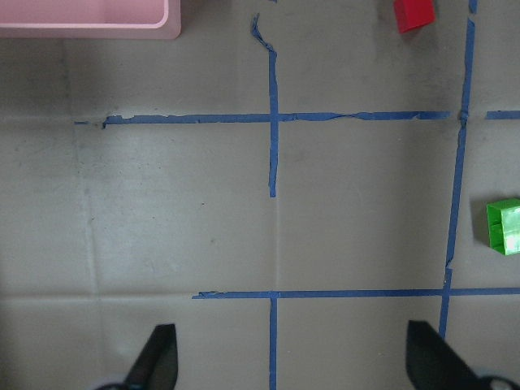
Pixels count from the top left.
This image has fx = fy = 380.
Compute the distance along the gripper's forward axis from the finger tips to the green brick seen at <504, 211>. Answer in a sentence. The gripper's remaining advance to be level with the green brick seen at <504, 211> is 30.7 centimeters.
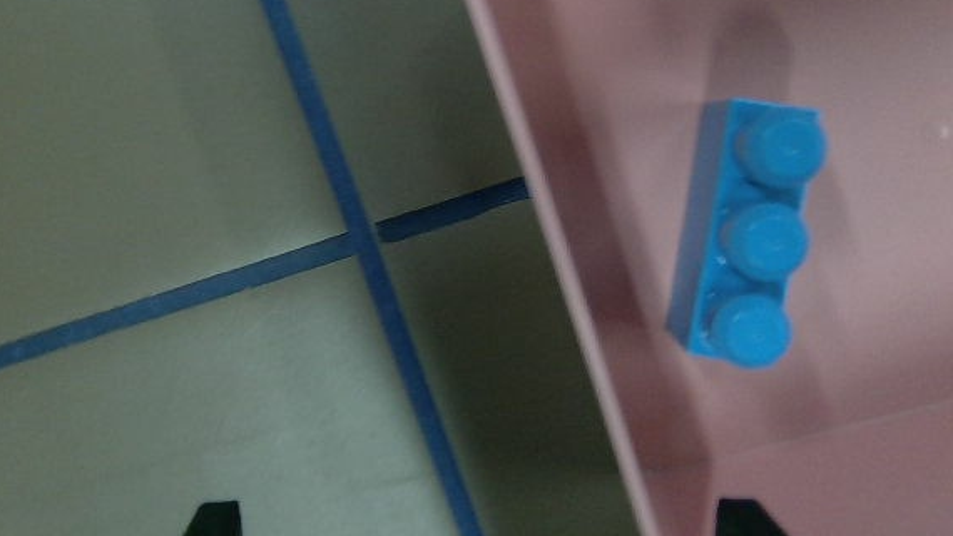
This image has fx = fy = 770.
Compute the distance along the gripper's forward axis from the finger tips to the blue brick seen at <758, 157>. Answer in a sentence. The gripper's remaining advance to be level with the blue brick seen at <758, 157> is 13.0 centimeters.
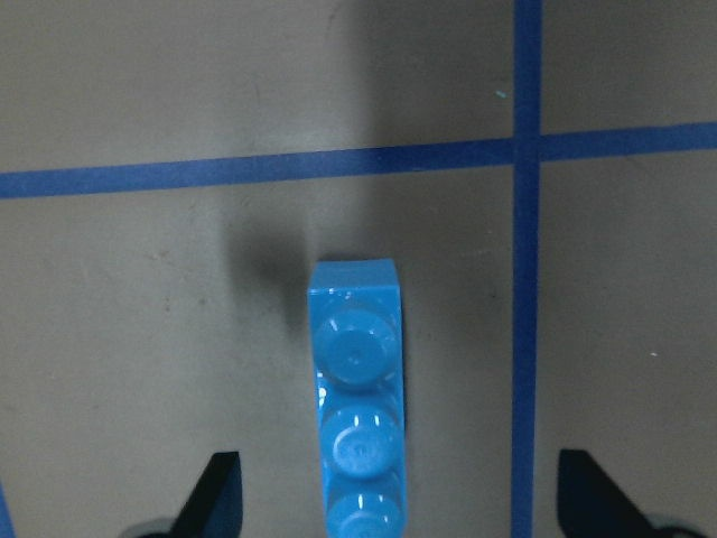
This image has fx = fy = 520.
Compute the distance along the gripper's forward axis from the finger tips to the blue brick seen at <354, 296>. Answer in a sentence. The gripper's remaining advance to be level with the blue brick seen at <354, 296> is 1.6 centimeters.
